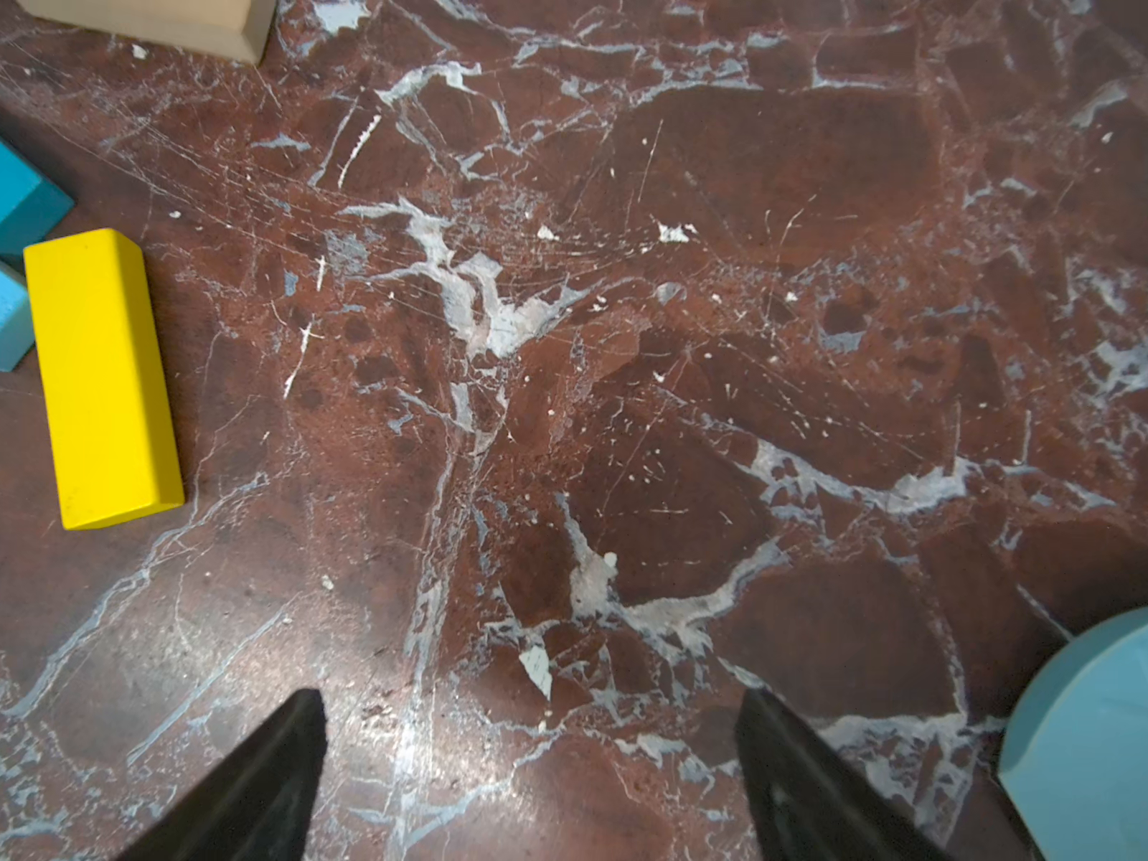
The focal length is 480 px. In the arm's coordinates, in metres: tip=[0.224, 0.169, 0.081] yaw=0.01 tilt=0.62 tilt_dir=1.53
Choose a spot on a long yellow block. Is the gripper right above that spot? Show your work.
Long yellow block: at (87, 276)
Going straight down, the gripper lands at: (524, 622)
Offset right in the picture ≈ -0.150 m
Offset up in the picture ≈ 0.108 m
Picture right, in the arm's axes = (cos(yaw), sin(yaw)) = (cos(0.01), sin(0.01)) = (1.000, 0.010)
Picture up, in the arm's axes = (-sin(yaw), cos(yaw)) = (-0.010, 1.000)
Move = offset right * picture right + offset up * picture up = -0.150 * (1.000, 0.010) + 0.108 * (-0.010, 1.000) = (-0.151, 0.106) m
Target = tip + move = (0.224, 0.169) + (-0.151, 0.106) = (0.073, 0.275) m
Length of the move = sqrt((-0.151)^2 + 0.106^2) = 0.184 m
Lined up (within 0.02 m)? 0.184 >= 0.02, so no
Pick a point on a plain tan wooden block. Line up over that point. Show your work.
Plain tan wooden block: at (201, 31)
Going straight down, the gripper lands at: (524, 622)
Offset right in the picture ≈ -0.129 m
Offset up in the picture ≈ 0.207 m
Picture right, in the arm's axes = (cos(yaw), sin(yaw)) = (cos(0.01), sin(0.01)) = (1.000, 0.010)
Picture up, in the arm's axes = (-sin(yaw), cos(yaw)) = (-0.010, 1.000)
Move = offset right * picture right + offset up * picture up = -0.129 * (1.000, 0.010) + 0.207 * (-0.010, 1.000) = (-0.131, 0.206) m
Target = tip + move = (0.224, 0.169) + (-0.131, 0.206) = (0.093, 0.375) m
Length of the move = sqrt((-0.131)^2 + 0.206^2) = 0.244 m
Lined up before the move (within 0.02 m)? 0.244 >= 0.02, so no
